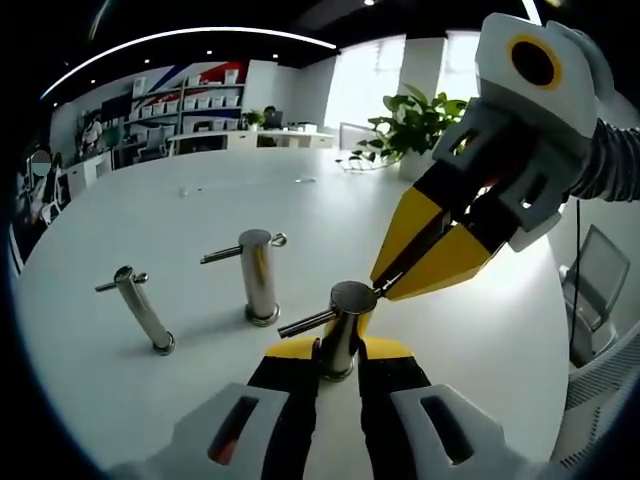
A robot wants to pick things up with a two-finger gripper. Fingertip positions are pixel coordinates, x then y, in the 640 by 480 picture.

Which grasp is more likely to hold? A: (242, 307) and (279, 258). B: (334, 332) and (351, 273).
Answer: A

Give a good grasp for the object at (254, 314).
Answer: [[225, 270], [280, 299]]

